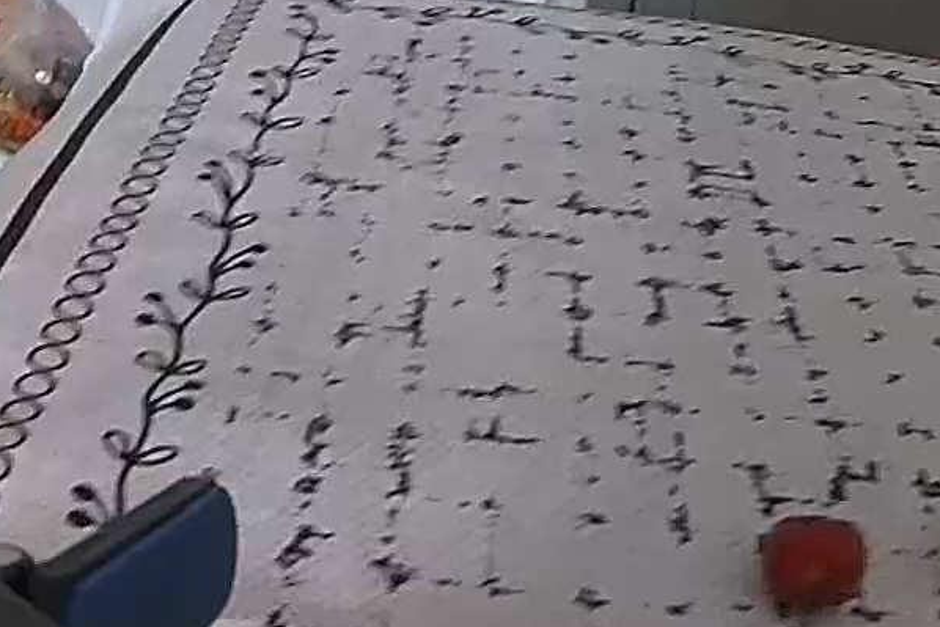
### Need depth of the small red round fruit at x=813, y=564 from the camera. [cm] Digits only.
25.1

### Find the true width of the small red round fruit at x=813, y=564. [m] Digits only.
0.025

